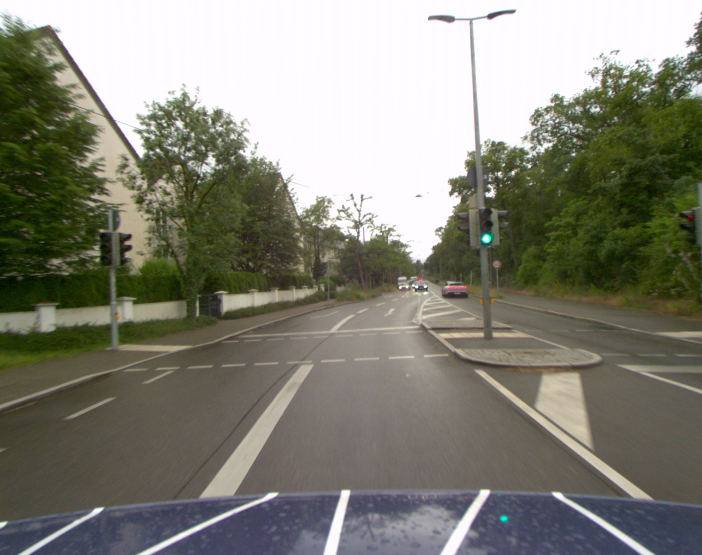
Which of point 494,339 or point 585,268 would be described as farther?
point 585,268

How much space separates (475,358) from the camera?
317 inches

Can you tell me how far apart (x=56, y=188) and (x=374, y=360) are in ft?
30.7

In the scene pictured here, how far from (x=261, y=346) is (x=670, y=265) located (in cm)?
1664

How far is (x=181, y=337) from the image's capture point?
14.2 m

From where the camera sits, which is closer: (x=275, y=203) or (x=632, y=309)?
(x=632, y=309)

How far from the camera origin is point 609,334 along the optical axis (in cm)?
1202

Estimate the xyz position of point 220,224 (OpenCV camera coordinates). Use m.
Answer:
(-5.40, -2.16, 16.93)

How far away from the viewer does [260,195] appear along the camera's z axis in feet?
93.4

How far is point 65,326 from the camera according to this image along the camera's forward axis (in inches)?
468

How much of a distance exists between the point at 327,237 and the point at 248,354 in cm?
4680

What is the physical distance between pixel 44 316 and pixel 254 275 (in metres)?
14.6

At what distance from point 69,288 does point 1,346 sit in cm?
256

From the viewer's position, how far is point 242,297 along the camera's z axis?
22.6 m

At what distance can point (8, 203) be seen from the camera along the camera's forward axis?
32.9ft

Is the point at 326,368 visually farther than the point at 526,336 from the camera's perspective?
No

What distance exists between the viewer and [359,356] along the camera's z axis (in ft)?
31.4

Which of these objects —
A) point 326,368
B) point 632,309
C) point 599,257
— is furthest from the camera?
point 599,257

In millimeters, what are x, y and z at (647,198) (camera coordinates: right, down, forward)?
(15551, -4088, 21858)

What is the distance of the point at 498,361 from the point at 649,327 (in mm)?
8113

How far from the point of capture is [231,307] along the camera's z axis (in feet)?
69.3

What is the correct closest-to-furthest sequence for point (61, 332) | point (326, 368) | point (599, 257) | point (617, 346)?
point (326, 368)
point (617, 346)
point (61, 332)
point (599, 257)

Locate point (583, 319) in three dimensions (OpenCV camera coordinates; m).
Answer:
(8.53, 1.55, 15.25)
